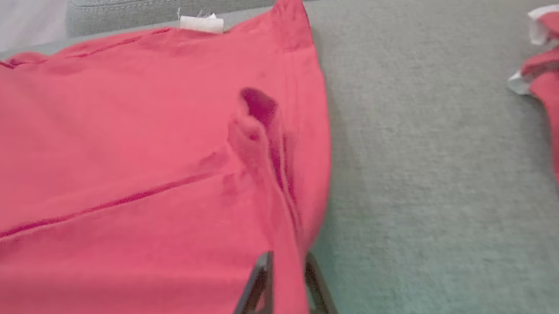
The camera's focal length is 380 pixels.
the raised ridge @ (256, 131) camera distance: 0.138 meters
camera depth of the jersey @ (39, 254): 0.133 meters
the jersey @ (39, 254) to the surface at (359, 152) straight line: 0.128 meters
the raised ridge @ (256, 131) to the surface at (21, 218) straight line: 0.096 meters
viewer distance to the surface at (380, 130): 0.170 meters
